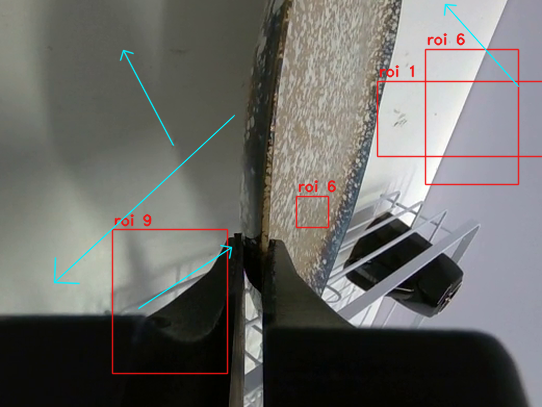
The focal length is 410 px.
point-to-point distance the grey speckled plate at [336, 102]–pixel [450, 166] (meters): 0.47
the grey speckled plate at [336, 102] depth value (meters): 0.21
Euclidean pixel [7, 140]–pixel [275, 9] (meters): 0.14
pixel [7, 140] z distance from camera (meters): 0.18
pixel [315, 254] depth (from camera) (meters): 0.24
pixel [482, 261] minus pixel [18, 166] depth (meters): 0.44
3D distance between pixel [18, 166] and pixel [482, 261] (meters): 0.64
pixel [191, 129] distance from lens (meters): 0.25
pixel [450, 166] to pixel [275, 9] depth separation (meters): 0.50
